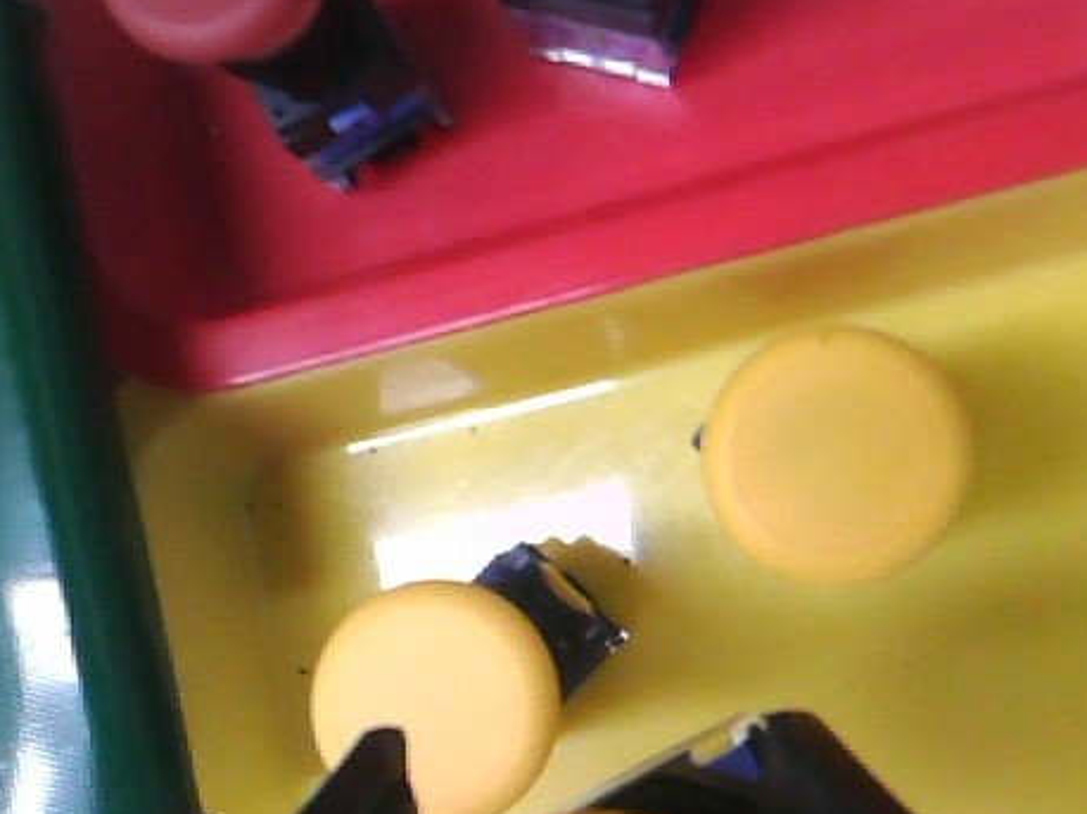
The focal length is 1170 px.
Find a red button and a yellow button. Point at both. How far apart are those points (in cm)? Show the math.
Red button: pixel (193, 5), depth: about 18.4 cm
Yellow button: pixel (836, 440), depth: about 16.8 cm
Difference across the image: about 11.9 cm
Depth difference = 18.4 - 16.8 = 1.6 cm
Straight-line distance = sqrt(difference across the image^2 + depth difference^2) = sqrt(11.9^2 + 1.6^2) = 12.0 cm
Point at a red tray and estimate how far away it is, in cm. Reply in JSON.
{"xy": [857, 88], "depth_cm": 24.1}
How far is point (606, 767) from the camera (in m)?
0.247
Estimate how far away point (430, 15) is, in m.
0.256
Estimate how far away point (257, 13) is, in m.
0.183
